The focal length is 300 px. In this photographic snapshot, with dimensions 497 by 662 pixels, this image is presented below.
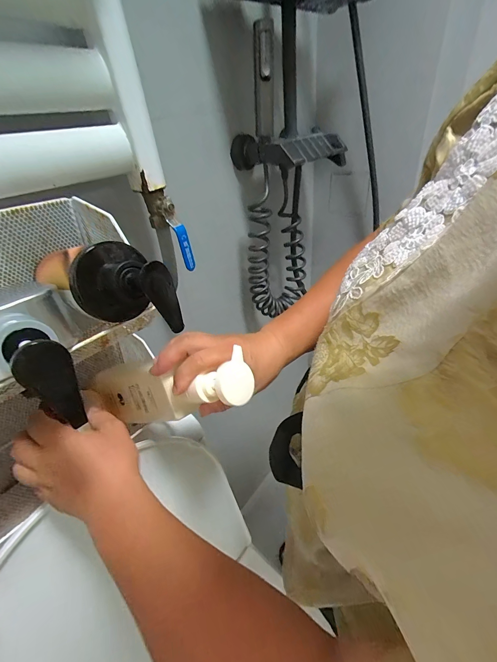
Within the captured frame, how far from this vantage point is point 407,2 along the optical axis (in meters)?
0.531

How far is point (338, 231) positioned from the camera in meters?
0.879

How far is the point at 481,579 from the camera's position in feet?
0.314

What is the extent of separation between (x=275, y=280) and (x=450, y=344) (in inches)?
27.20

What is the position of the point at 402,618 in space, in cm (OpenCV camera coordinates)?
(5.1, 9.5, 9.9)

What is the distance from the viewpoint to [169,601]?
188mm

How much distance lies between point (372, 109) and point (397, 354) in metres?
0.665

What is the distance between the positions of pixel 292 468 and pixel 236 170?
552 millimetres

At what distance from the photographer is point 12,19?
27.0 centimetres

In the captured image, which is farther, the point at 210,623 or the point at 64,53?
the point at 64,53

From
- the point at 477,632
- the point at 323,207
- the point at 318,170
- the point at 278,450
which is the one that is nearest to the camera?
the point at 477,632

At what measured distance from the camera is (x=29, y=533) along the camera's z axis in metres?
0.304

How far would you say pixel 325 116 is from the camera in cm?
72.1

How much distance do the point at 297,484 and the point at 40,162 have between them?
404mm

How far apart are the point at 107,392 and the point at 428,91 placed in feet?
2.713

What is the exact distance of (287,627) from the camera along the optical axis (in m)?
0.186

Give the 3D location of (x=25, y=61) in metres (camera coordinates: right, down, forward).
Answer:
(-0.203, -0.246, 0.272)

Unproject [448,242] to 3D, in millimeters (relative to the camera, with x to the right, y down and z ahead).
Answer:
(113, -50, 170)

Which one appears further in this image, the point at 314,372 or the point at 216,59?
the point at 216,59

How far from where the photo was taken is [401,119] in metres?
0.638

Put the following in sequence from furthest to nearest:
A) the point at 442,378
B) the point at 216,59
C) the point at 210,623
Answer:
the point at 216,59
the point at 210,623
the point at 442,378

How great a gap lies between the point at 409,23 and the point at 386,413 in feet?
2.469

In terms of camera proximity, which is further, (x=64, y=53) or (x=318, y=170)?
(x=318, y=170)
